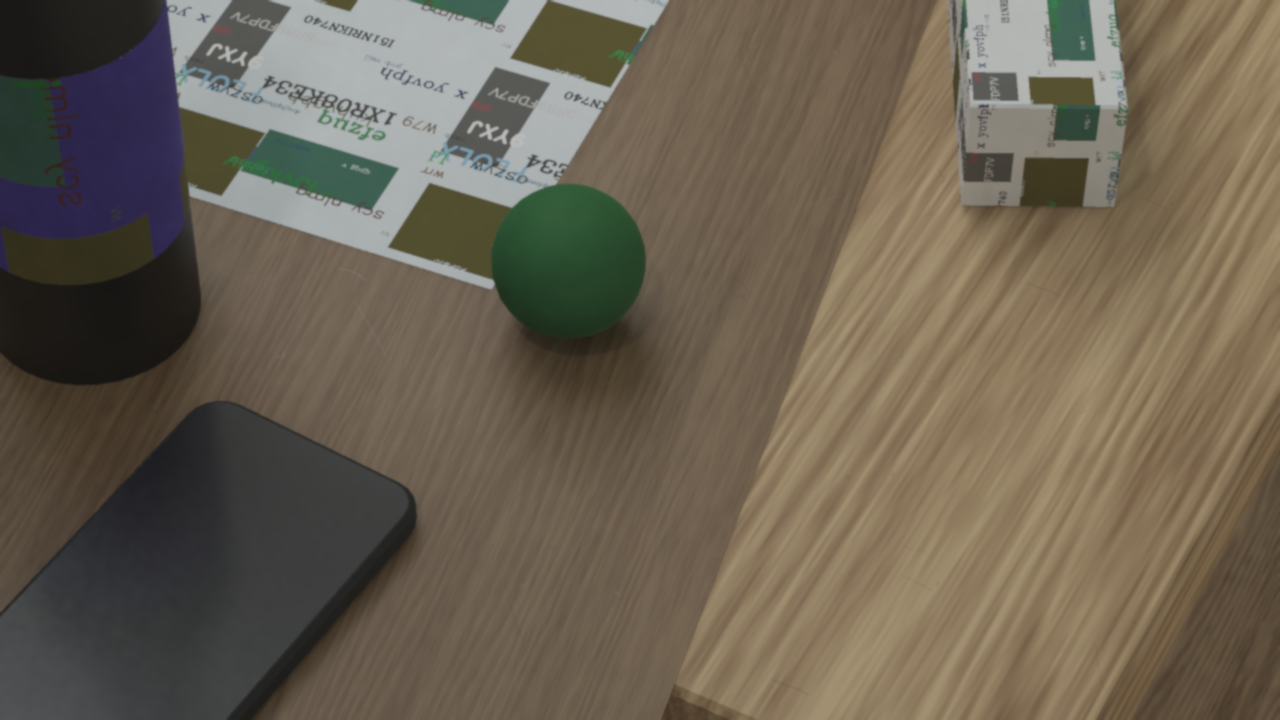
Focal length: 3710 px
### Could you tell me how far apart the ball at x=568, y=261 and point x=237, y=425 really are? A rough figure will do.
10 centimeters.

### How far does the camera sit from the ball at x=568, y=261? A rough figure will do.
100 centimeters.

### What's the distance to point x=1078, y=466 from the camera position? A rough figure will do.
100 centimeters.

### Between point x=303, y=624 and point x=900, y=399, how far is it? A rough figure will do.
18 centimeters.

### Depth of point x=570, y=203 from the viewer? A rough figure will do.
101 centimeters.

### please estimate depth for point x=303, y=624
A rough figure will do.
95 centimeters.

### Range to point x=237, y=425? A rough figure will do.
100 centimeters.

